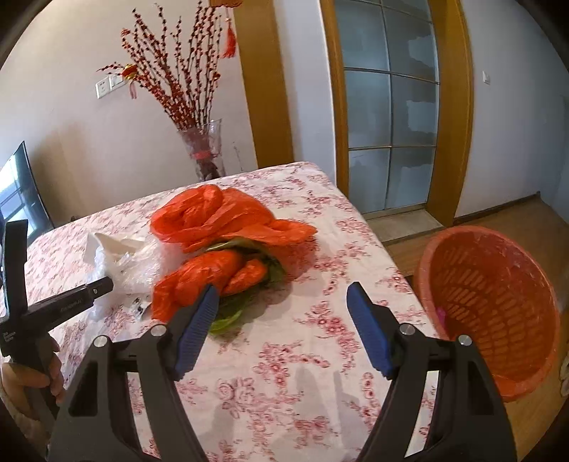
From the camera's viewpoint, the farther of the spot at [460, 223] and the spot at [161, 102] is the spot at [460, 223].
From the lens, the spot at [308, 57] is about 673 millimetres away.
From the viewpoint of this photo, the spot at [408, 294] is 193 millimetres away.
